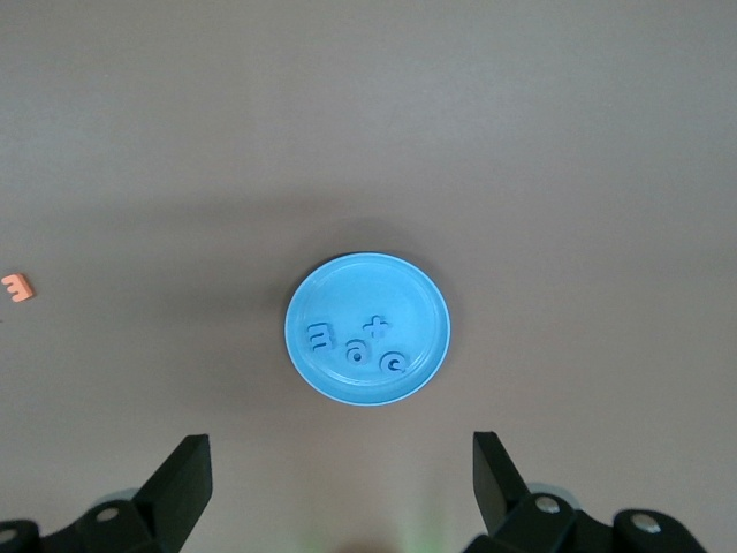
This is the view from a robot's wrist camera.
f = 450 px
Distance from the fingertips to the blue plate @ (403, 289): 0.379 meters.
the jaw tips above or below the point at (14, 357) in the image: Below.
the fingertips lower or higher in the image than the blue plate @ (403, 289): Lower.
